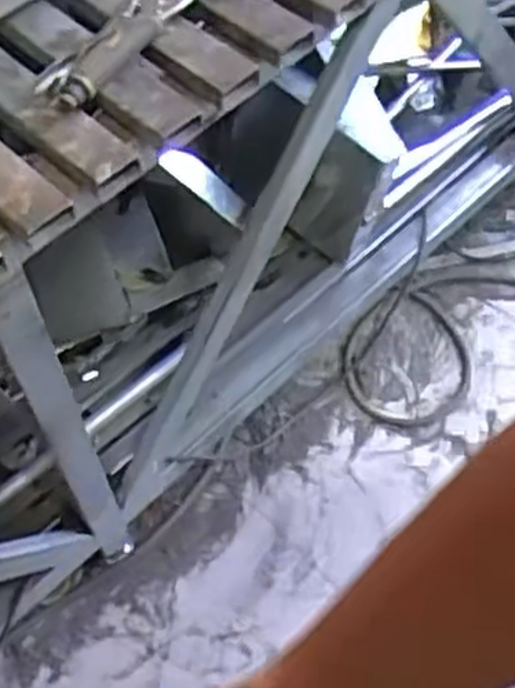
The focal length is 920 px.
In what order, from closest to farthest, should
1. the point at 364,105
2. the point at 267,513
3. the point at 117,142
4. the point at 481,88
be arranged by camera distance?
the point at 117,142, the point at 364,105, the point at 267,513, the point at 481,88

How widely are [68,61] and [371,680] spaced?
651mm

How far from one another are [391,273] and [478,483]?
1.314m

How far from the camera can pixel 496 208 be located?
5.822ft

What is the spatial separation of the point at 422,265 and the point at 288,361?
326 millimetres

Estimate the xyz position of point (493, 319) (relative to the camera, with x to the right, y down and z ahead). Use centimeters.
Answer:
(43.1, -4.6, 171.1)

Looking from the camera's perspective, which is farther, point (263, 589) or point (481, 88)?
point (481, 88)

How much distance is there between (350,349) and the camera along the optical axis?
5.425 feet

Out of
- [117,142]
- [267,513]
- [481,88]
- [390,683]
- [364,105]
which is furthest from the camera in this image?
[481,88]

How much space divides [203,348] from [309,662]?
105.0cm

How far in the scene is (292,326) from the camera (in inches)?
63.34

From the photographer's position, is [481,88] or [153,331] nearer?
[153,331]

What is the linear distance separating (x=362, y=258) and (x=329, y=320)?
0.123 meters

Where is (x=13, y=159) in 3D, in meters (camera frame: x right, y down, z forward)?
(-0.220, -0.166, 0.820)

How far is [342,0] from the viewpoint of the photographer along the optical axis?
92.7 centimetres

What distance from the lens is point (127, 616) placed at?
1454 mm

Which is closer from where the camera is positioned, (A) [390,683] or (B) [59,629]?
(A) [390,683]

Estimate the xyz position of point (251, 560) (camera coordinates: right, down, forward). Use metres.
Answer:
(-0.011, 0.357, 1.533)

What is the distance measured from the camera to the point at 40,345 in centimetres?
94.6

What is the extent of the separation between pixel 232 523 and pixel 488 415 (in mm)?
481

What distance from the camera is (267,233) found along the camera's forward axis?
4.493 feet

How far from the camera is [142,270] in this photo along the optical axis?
1538mm

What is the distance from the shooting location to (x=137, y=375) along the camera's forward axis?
154.5cm
